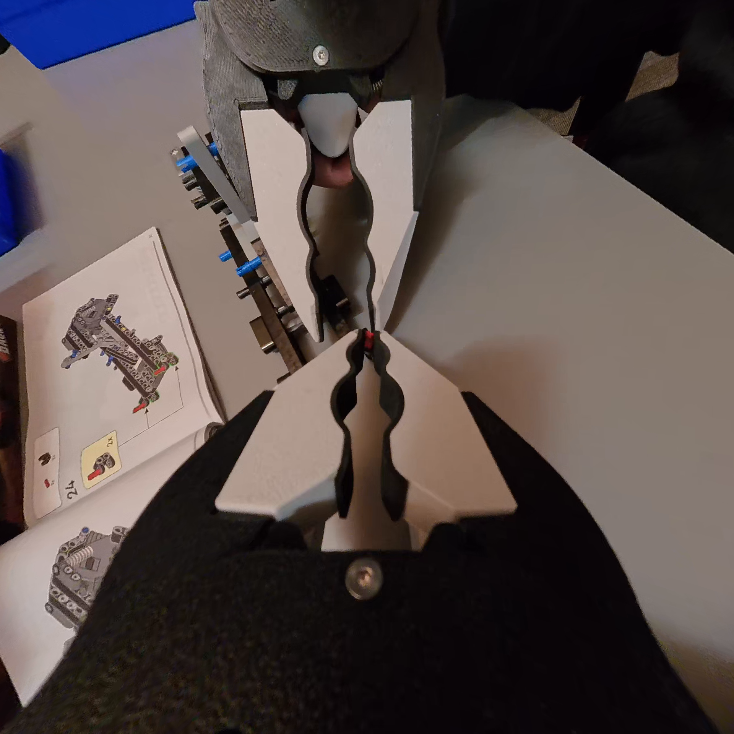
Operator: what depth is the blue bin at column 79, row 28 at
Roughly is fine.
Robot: 41 cm
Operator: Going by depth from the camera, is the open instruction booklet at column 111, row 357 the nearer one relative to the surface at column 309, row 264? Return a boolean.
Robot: False
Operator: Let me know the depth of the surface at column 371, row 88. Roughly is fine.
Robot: 13 cm
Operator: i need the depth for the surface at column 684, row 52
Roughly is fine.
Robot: 18 cm
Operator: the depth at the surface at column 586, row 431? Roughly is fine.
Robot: 15 cm
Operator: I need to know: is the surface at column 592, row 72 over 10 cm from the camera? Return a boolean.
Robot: True
